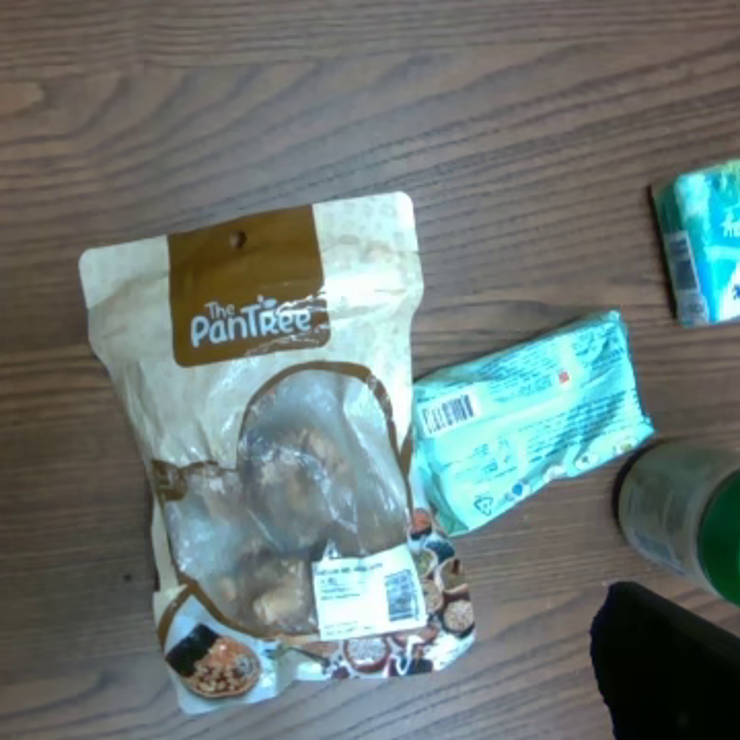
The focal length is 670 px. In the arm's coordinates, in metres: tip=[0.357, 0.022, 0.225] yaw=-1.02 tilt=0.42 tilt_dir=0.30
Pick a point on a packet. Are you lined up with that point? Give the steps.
Packet: pixel (529, 414)
Where the gripper would land: (224, 425)
Gap right in the image: about 0.146 m
Gap up in the image: about 0.003 m
Image right, in the arm's axes = (cos(yaw), sin(yaw)) = (cos(-1.02), sin(-1.02)) = (0.523, -0.852)
Image up, in the arm's axes = (-sin(yaw), cos(yaw)) = (0.852, 0.523)
Move = gap right * image right + gap up * image up = 0.146 * (0.523, -0.852) + 0.003 * (0.852, 0.523) = (0.079, -0.123) m
Target = tip + move = (0.357, 0.022) + (0.079, -0.123) = (0.436, -0.101) m
Length of the move = sqrt(0.079^2 + (-0.123)^2) = 0.146 m
Lined up (within 0.02 m)? 0.146 >= 0.02, so no
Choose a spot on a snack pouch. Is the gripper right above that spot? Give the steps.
Snack pouch: pixel (249, 311)
Where the gripper would land: (224, 425)
Gap right in the image: about 0.010 m
Gap up in the image: about 0.050 m
Image right, in the arm's axes = (cos(yaw), sin(yaw)) = (cos(-1.02), sin(-1.02)) = (0.523, -0.852)
Image up, in the arm's axes = (-sin(yaw), cos(yaw)) = (0.852, 0.523)
Move = gap right * image right + gap up * image up = 0.010 * (0.523, -0.852) + 0.050 * (0.852, 0.523) = (0.048, 0.018) m
Target = tip + move = (0.357, 0.022) + (0.048, 0.018) = (0.405, 0.040) m
Length of the move = sqrt(0.048^2 + 0.018^2) = 0.051 m
Lined up (within 0.02 m)? 0.051 >= 0.02, so no
